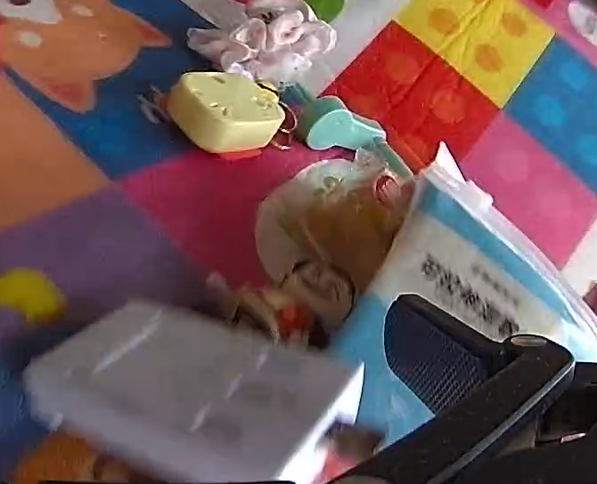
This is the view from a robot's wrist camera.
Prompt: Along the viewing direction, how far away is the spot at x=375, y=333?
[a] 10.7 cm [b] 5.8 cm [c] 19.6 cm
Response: [c]

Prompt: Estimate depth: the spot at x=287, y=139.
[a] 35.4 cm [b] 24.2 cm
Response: [a]

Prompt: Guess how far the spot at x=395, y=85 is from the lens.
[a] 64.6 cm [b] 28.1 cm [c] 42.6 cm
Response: [c]

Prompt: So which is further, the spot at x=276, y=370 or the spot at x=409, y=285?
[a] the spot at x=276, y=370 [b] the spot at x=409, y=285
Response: [b]

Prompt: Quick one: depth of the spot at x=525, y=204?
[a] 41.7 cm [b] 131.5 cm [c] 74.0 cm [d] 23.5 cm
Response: [a]

